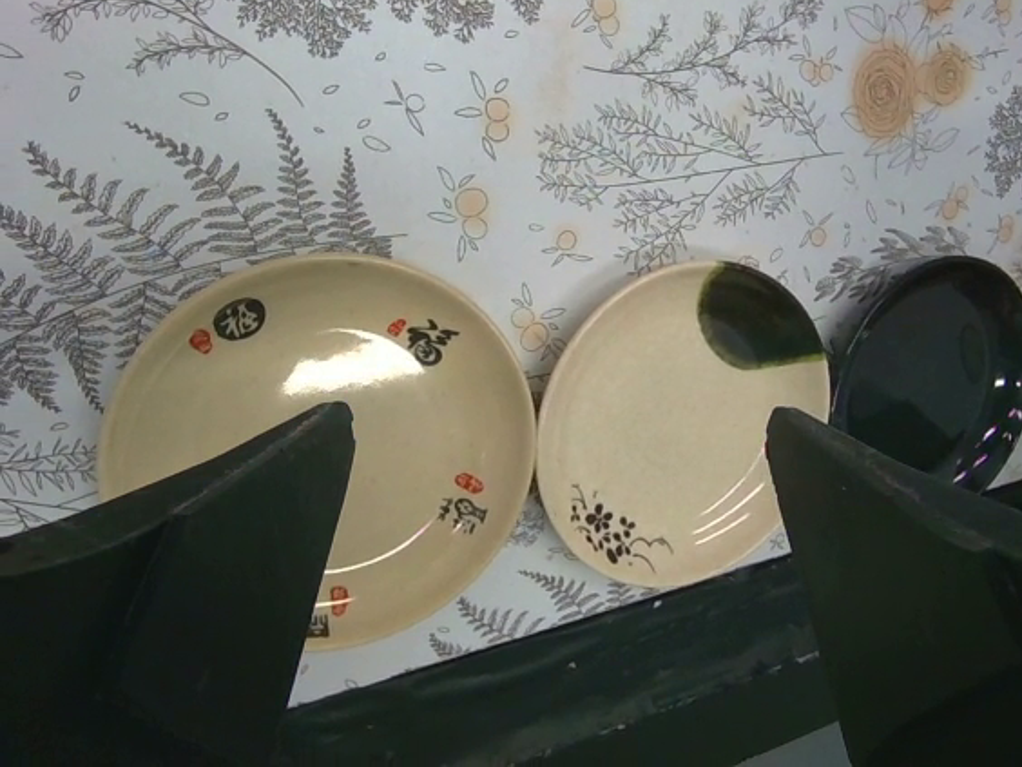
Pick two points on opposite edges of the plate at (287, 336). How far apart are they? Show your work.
Real size ~ 15.0 cm
Edge pixels: (170, 315), (496, 552)
Apparent size = sqrt((496 - 170)**2 + (552 - 315)**2) = 403 px
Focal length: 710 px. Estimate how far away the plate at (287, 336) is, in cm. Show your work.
Depth = focal length * real size / apparent size = 710 * 15.0 / 403 = 26.4 cm
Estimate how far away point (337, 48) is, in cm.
24.6
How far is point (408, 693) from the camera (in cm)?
30.9
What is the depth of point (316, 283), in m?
0.249
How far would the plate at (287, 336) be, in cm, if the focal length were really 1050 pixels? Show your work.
Depth = focal length * real size / apparent size = 1050 * 15.0 / 403 = 39.1 cm
